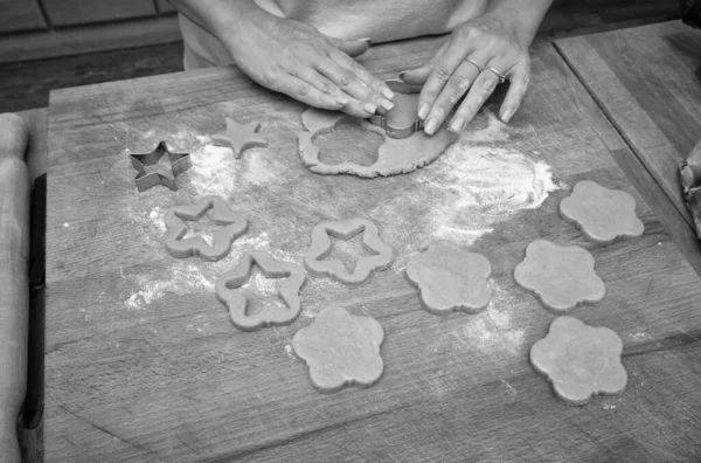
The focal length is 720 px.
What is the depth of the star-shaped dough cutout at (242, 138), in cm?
63.7
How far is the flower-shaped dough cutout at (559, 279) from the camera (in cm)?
55.0
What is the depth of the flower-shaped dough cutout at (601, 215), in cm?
59.0
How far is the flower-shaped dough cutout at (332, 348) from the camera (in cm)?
50.7
